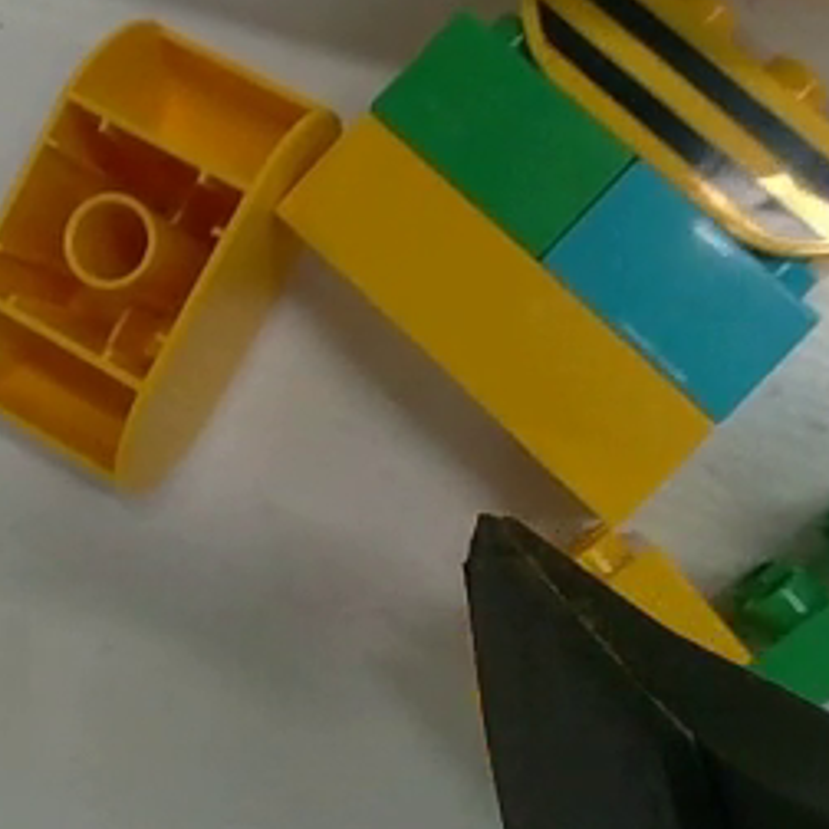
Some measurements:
- How far does the teal-blue brick at (669,277) extend at its longest? In inches, please. Return JSON.
- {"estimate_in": 1.2}
- will need to grip the teal-blue brick at (669,277), how wide is it
In inches, please. Return JSON.
- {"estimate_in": 0.7}
